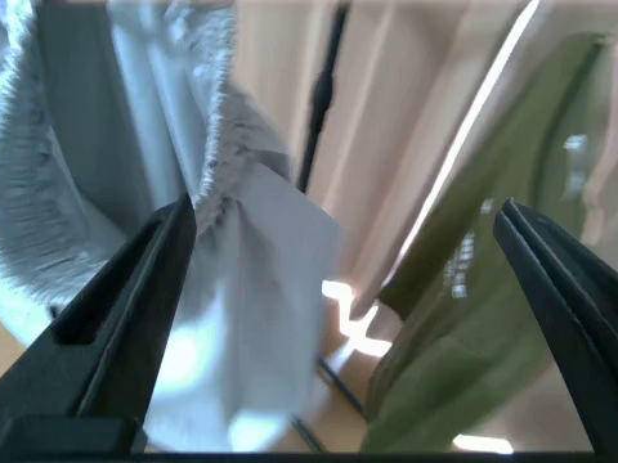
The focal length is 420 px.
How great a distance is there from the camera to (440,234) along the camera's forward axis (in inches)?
30.05

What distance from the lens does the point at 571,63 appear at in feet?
1.591

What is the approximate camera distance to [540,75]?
1.731ft

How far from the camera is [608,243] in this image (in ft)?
1.891

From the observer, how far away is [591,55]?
1.523ft

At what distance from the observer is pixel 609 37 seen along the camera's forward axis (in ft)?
1.476
